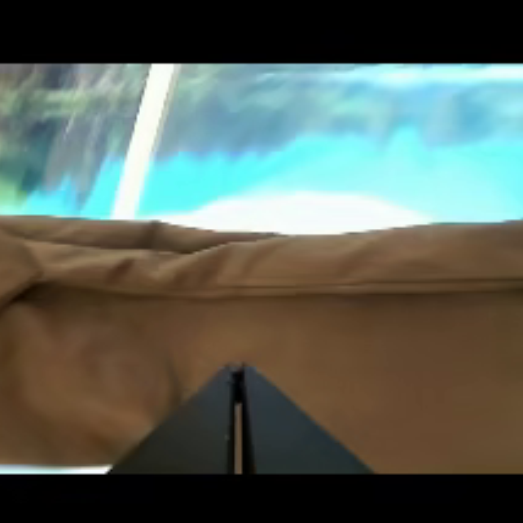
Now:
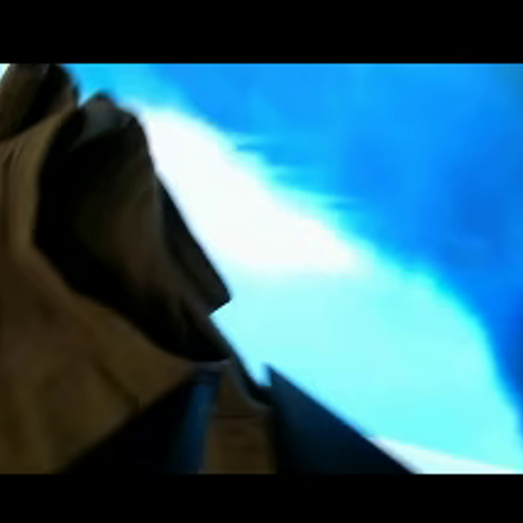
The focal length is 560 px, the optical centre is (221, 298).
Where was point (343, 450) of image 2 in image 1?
on the gripper
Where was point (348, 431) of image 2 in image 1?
on the gripper
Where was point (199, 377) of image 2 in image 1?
on the gripper
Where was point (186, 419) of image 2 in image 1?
on the gripper
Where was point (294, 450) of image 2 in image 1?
on the gripper
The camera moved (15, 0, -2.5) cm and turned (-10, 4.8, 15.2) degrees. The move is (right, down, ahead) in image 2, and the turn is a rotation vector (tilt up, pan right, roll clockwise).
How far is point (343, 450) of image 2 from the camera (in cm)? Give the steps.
Match in image 1: it moves with the camera, so can't triangulate
Depth ≈ 11.0 cm
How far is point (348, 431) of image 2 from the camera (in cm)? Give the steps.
Match in image 1: it moves with the camera, so can't triangulate
Depth ≈ 12.0 cm
